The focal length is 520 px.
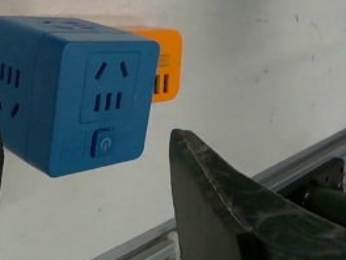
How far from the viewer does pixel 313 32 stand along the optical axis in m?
0.578

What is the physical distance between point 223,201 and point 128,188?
305mm

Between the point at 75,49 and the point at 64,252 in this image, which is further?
the point at 64,252

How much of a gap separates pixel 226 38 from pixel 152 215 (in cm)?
16.3

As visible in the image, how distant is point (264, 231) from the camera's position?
79 mm

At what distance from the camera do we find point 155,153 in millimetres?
410

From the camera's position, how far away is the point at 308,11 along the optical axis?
560 mm

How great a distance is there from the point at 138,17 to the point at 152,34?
3.5 centimetres

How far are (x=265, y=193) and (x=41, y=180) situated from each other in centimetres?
24.8

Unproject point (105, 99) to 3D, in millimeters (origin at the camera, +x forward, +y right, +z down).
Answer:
(224, -30, -14)

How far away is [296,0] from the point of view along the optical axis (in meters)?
0.535

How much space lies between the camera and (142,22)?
366 mm

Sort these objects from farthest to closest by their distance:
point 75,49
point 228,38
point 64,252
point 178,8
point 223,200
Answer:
point 228,38, point 178,8, point 64,252, point 75,49, point 223,200

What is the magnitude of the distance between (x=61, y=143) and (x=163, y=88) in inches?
5.82

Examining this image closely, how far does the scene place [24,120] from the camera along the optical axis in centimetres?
21.8

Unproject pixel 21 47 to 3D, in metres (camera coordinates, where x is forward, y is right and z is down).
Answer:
(0.214, -0.065, -0.035)

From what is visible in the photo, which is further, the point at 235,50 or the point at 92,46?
the point at 235,50

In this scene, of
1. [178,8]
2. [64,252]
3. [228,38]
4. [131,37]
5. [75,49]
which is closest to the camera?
[75,49]

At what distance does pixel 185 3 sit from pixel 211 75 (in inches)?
2.91

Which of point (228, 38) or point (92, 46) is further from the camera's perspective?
point (228, 38)

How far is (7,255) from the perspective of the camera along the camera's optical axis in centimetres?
31.8

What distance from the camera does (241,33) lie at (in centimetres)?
46.9

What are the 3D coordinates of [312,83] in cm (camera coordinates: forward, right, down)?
(60.2, 15.5, -5.4)
